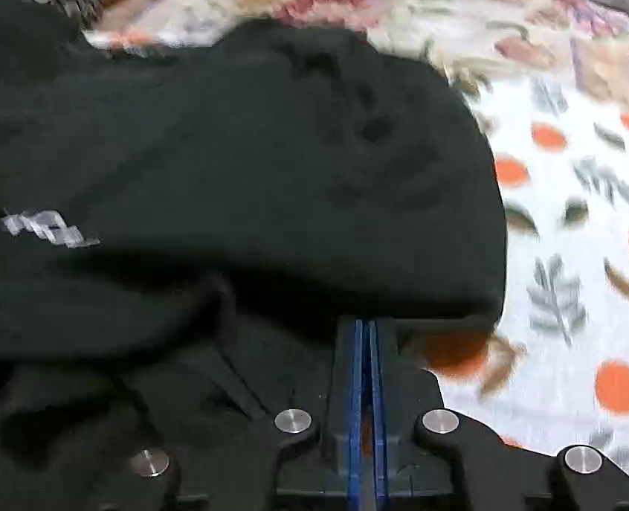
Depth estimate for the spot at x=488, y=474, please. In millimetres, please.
Depth: 64 millimetres.
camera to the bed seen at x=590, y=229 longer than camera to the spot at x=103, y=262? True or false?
True.
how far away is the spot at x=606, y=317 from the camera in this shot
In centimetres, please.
Roughly 15.3 centimetres.
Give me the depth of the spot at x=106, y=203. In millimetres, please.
It's 175 millimetres away.
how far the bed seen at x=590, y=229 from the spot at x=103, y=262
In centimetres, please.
19.9 centimetres or so.
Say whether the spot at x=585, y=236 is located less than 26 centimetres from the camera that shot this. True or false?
True.
